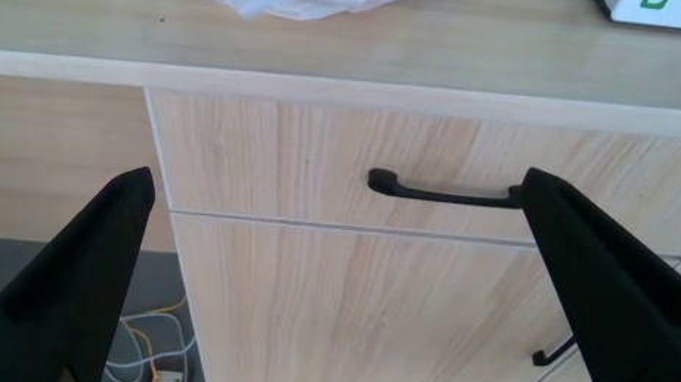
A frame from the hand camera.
Q: What's the camera's distance to the spot at pixel (653, 306), in centimetres? Just the number.
A: 8.8
Q: I need to know: is the spot at pixel (138, 185) nearer the camera than the spot at pixel (632, 177) is?
A: yes
Q: Could you work out the distance between the spot at pixel (653, 306) and the spot at pixel (538, 378), in centimetres? Just the number.
A: 57.4
Q: Guess how far the spot at pixel (185, 161) is from the lens. Answer in centimetres. Just the number.
A: 36.1
